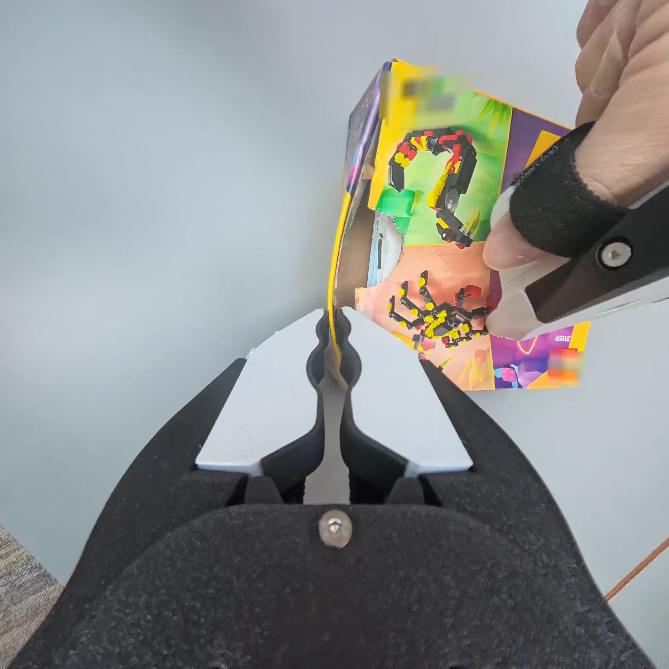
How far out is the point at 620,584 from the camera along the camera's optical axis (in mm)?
379

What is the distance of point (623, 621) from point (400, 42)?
2.409 feet

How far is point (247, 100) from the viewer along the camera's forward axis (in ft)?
0.428

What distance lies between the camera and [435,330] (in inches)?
5.57

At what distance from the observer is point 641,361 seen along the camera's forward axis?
0.931 feet

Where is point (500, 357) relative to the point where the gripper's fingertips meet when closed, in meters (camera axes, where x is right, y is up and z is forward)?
(0.093, -0.023, 0.012)

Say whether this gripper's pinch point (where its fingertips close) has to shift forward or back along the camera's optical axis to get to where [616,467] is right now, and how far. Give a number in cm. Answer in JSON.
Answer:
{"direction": "forward", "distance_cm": 16.8}

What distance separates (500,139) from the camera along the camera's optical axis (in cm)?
12.7

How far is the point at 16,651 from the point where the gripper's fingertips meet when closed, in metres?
1.471

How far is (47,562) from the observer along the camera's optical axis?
0.142 meters

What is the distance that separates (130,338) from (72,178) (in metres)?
0.070

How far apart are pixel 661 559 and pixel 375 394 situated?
642 millimetres

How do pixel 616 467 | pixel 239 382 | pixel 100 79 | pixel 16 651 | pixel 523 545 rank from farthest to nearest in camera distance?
1. pixel 16 651
2. pixel 616 467
3. pixel 100 79
4. pixel 239 382
5. pixel 523 545

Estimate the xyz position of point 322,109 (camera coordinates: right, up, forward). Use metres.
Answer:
(-0.006, 0.114, 0.142)

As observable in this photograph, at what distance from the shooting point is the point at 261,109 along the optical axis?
0.437 ft

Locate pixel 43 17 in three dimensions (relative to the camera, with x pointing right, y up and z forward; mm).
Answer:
(-108, 118, 104)

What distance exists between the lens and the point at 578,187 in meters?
0.072

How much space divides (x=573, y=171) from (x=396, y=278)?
2.75 inches

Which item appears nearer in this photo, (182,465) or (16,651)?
(182,465)

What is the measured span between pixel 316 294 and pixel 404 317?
5.2 centimetres

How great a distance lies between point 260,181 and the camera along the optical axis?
139 mm

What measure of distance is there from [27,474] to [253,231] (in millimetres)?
157

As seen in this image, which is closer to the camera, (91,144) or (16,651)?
(91,144)

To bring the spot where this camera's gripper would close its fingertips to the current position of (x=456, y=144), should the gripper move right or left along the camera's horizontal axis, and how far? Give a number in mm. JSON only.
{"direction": "right", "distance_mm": 53}

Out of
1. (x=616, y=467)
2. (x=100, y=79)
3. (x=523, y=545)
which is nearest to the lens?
(x=523, y=545)

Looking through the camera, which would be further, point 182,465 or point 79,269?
point 79,269

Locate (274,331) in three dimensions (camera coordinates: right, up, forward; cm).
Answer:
(-3.4, 0.2, 15.7)
